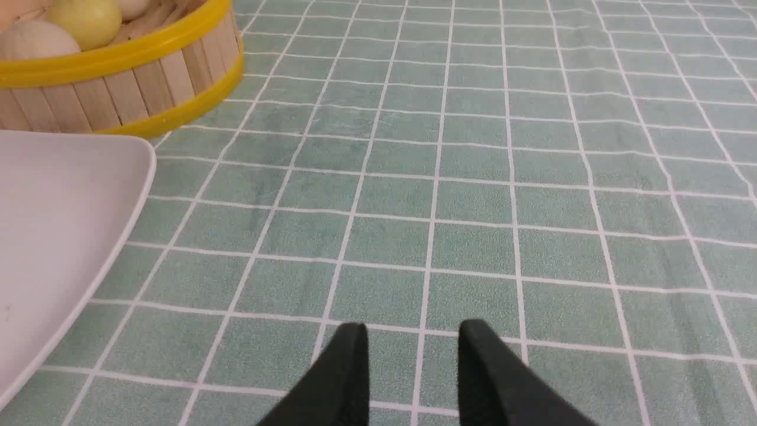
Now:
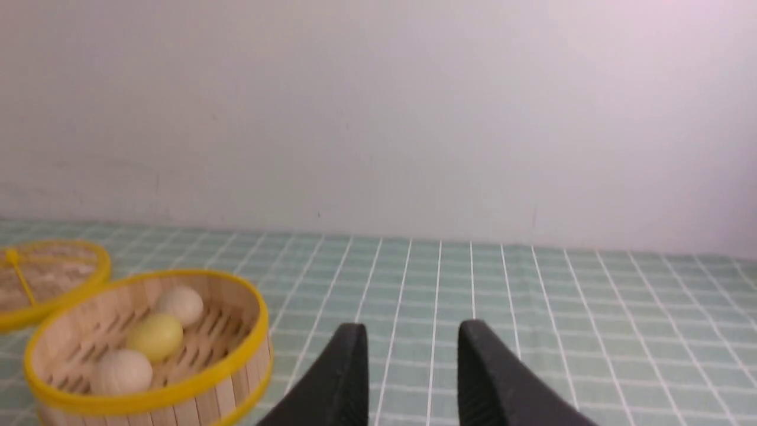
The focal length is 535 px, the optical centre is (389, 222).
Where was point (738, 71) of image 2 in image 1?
out of view
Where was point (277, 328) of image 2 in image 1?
[249, 31]
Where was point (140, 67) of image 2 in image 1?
out of view
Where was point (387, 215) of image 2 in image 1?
out of view
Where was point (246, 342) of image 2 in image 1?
[200, 10]
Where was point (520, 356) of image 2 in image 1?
[560, 57]
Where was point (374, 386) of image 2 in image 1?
[373, 85]
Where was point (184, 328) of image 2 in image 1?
[126, 15]
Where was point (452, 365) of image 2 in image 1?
[472, 66]
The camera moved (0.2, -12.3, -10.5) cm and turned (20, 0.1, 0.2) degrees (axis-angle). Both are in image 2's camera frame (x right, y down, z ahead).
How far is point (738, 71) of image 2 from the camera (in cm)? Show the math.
Match in image 1: out of view, so can't triangulate
Depth: about 69.2 cm
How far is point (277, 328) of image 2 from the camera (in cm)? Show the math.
Match in image 1: (249, 31)
Lens distortion: small
With the camera's turn undone = (249, 31) rotated by (-20, -0.1, -0.2) degrees = (256, 226)
Disparity in y = 226 - 328 = -102 px
Pixels from centre = 226 - 222 = 4 px
Depth = (focal length * move down - pixels from centre * move ahead) / disparity = (535 * (-12.3) - 4 * (-10.5)) / (-102) = (-6580.5 - (-42)) / (-102) = -6538.5 / (-102) = 64.1 cm
